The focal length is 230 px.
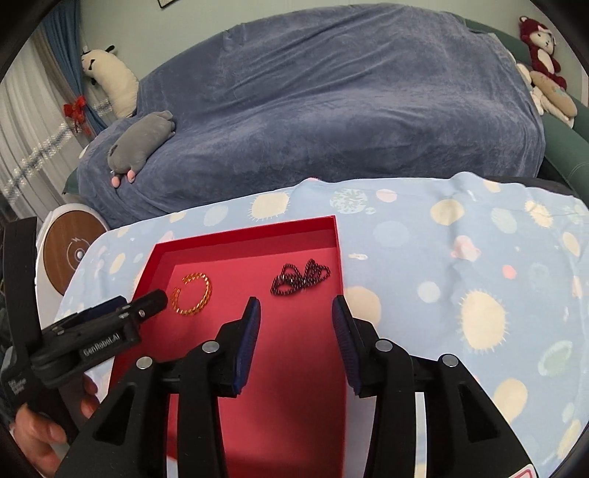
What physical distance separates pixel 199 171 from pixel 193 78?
73.3 centimetres

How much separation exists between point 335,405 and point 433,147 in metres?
0.760

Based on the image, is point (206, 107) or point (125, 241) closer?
point (125, 241)

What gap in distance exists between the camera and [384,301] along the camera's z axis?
0.203m

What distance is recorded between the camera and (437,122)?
1.813 ft

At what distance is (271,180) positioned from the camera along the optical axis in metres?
0.746

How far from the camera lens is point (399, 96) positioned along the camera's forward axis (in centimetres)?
65.0

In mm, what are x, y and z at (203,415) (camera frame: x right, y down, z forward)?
(-25, 46, 46)

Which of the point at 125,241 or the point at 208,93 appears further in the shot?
the point at 208,93

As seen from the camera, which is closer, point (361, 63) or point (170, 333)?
point (170, 333)

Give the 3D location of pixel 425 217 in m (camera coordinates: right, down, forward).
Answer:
(0.162, -0.037, 0.252)

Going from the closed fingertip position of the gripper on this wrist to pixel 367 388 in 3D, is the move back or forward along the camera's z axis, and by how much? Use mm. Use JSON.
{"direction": "back", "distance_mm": 66}

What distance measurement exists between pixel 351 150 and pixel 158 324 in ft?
2.214

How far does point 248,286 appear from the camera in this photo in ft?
0.826

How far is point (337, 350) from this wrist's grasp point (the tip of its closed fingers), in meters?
0.085

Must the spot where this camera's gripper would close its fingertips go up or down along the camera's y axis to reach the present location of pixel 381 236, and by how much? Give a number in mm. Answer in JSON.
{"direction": "up", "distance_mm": 49}

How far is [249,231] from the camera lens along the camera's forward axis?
9.62 inches

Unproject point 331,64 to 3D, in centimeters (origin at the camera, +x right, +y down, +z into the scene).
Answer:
(15.6, -79.9, 75.1)

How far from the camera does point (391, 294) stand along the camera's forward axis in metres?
0.205

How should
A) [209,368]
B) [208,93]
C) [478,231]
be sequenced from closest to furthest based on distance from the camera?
[209,368] → [478,231] → [208,93]

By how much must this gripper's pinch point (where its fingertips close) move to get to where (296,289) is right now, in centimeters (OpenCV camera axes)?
(0.0, 0.6, 10.1)

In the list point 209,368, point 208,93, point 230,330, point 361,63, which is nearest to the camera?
point 209,368

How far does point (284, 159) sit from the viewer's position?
696 mm

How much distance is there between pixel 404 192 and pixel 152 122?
1207mm

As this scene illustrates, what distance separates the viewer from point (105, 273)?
0.354 meters

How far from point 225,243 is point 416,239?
222 millimetres

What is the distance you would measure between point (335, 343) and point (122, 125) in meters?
1.585
